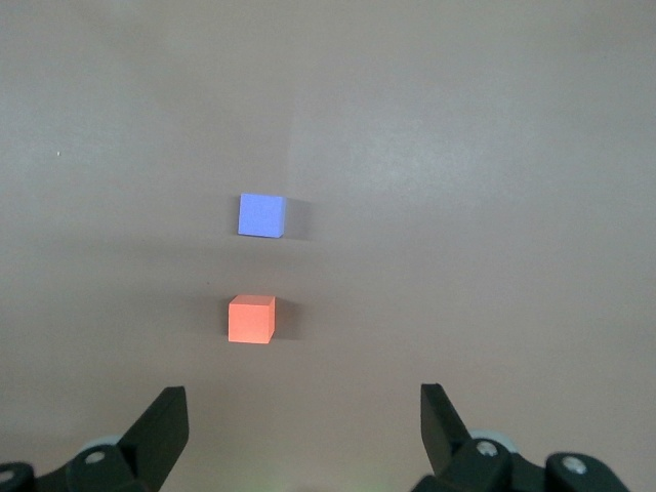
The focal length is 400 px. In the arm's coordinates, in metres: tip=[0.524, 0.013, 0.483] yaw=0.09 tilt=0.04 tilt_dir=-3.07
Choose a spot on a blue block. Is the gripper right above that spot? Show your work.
Blue block: pixel (260, 210)
Where the gripper would land: (332, 250)
Error right in the picture ≈ -0.101 m
Error up in the picture ≈ 0.066 m
Picture right, in the arm's axes = (cos(yaw), sin(yaw)) = (cos(0.09), sin(0.09)) = (0.996, 0.090)
Picture up, in the arm's axes = (-sin(yaw), cos(yaw)) = (-0.090, 0.996)
Move = error right × picture right + error up × picture up = -0.101 × (0.996, 0.090) + 0.066 × (-0.090, 0.996) = (-0.107, 0.057) m
Target = tip + move = (0.524, 0.013) + (-0.107, 0.057) = (0.417, 0.070) m
Distance to move = √((-0.107)² + 0.057²) = 0.121 m
Lined up (within 0.02 m)? 0.121 ≥ 0.02, so no
